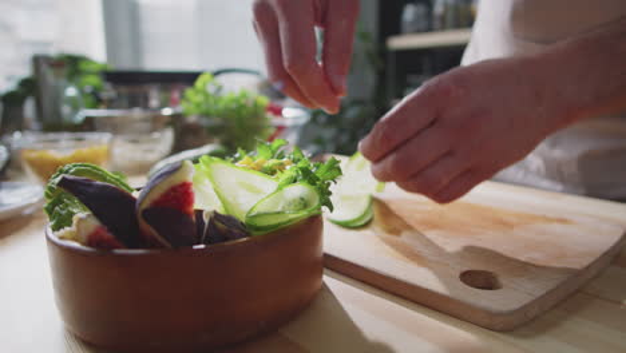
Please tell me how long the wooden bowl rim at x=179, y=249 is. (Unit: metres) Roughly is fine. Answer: I make the wooden bowl rim at x=179, y=249 about 0.16 metres.
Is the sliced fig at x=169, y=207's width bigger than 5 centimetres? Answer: No
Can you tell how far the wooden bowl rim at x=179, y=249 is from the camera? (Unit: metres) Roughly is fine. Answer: Estimated at 0.33 metres.
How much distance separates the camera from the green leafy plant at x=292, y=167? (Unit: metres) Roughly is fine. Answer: Maybe 0.39 metres.
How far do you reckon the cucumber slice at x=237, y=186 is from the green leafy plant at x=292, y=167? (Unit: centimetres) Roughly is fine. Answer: Somewhere around 4 centimetres.
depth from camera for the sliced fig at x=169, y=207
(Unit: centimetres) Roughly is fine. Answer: Approximately 34 centimetres.
